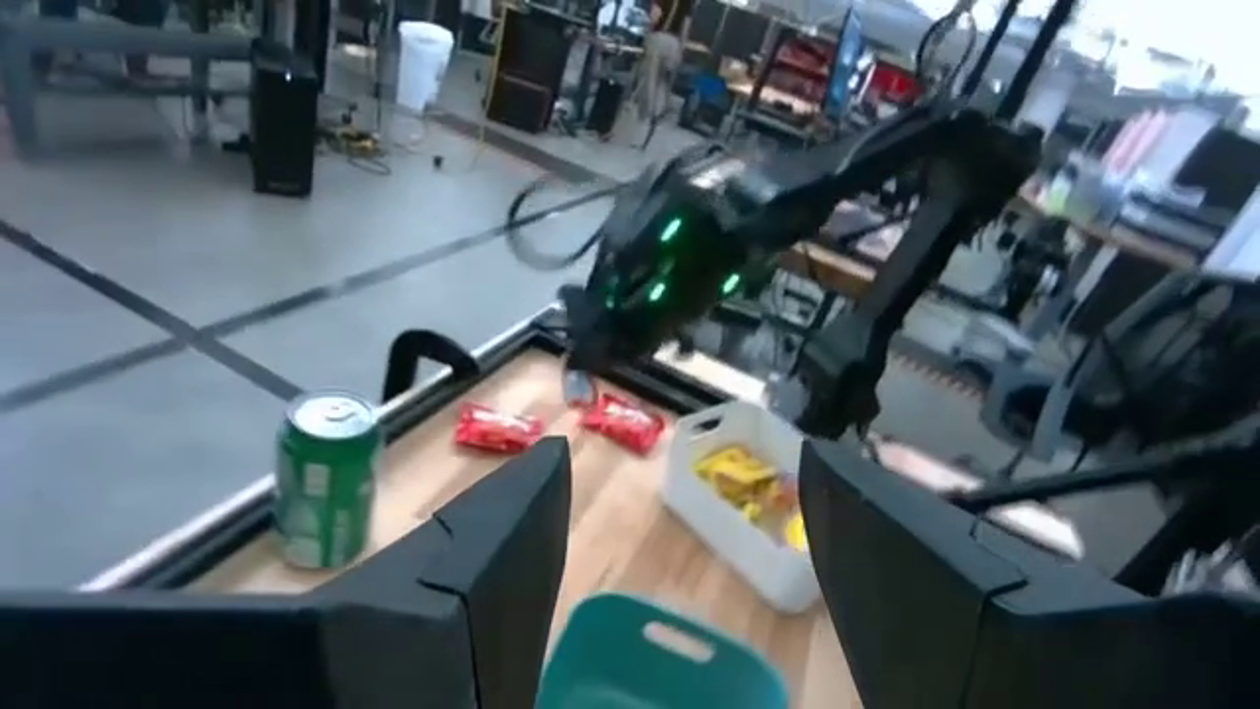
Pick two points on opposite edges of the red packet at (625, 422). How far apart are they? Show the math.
Actual size ≈ 8.3 cm
Edges: (591, 406), (656, 438)
Apparent size = √((656 - 591)² + (438 - 406)²) = 72 px
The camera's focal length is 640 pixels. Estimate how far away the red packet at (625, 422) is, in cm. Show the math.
Distance = focal length × actual size / apparent size = 640 × 8.3 / 72 = 73.8 cm
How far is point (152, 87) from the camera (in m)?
3.307
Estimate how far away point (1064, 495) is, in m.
0.649
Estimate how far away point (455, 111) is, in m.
5.601
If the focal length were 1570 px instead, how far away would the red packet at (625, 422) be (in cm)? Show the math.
Distance = focal length × actual size / apparent size = 1570 × 8.3 / 72 = 181.0 cm
